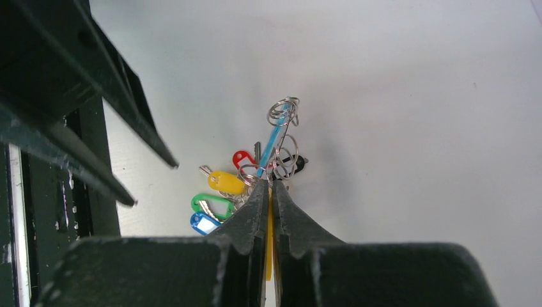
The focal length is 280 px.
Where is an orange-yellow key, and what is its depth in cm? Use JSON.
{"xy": [222, 181], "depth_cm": 31.9}
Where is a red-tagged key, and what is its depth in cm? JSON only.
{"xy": [243, 159], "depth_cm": 34.0}
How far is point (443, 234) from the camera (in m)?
0.359
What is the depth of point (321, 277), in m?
0.031
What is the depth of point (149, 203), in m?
0.316
